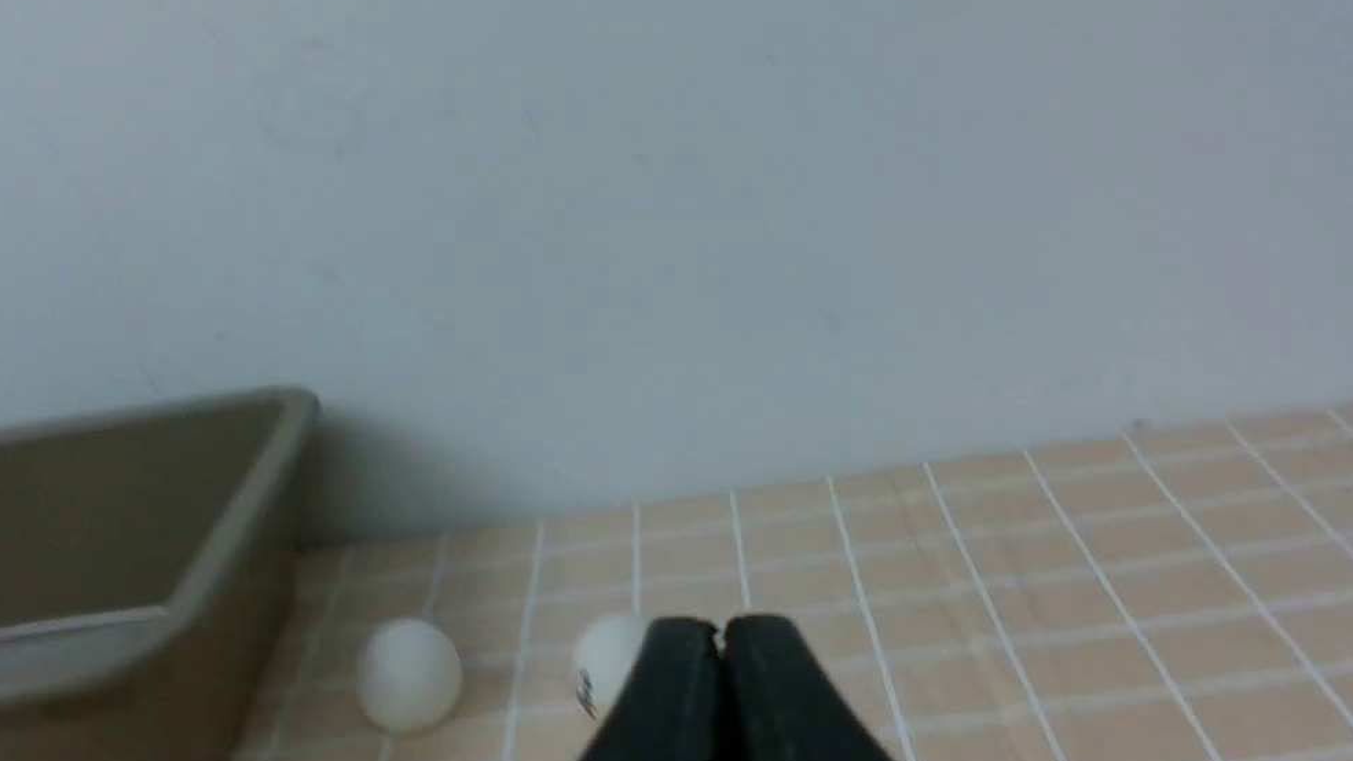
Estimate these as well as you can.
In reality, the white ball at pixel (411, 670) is 4 centimetres wide.
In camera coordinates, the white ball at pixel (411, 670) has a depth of 46 centimetres.
